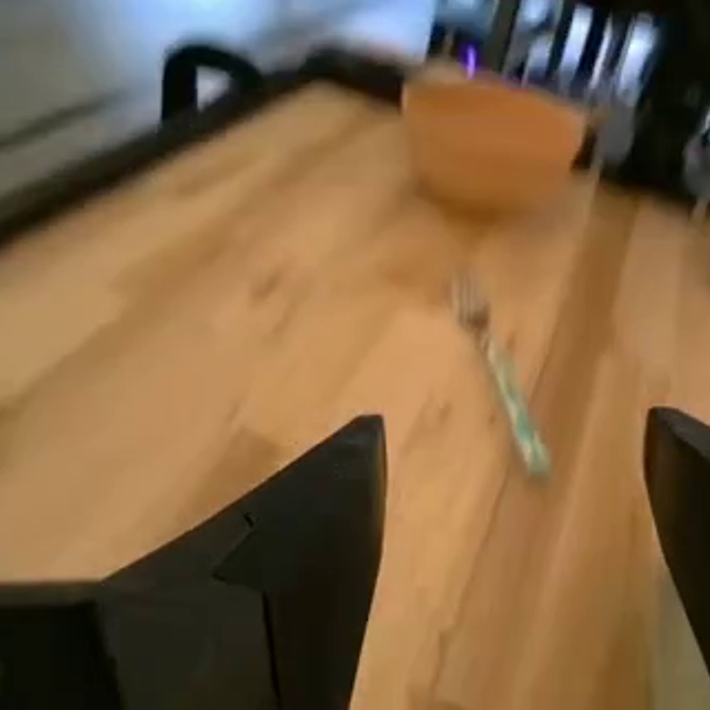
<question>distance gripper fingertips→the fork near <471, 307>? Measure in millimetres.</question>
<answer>373 mm</answer>
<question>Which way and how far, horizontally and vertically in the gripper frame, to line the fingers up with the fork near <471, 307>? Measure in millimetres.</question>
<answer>5 mm right; 101 mm down</answer>
